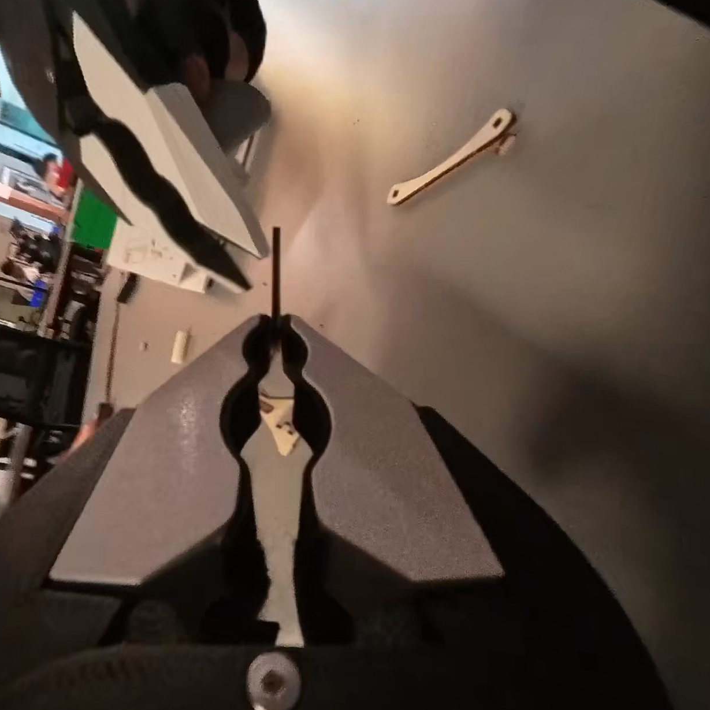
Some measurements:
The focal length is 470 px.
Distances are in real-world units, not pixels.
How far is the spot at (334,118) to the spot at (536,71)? 0.136 m
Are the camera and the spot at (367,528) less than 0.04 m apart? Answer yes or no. no
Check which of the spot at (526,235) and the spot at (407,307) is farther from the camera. the spot at (407,307)
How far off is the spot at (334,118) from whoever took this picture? 0.276 m
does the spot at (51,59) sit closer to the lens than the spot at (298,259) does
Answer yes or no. yes
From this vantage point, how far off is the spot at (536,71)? 0.169 m
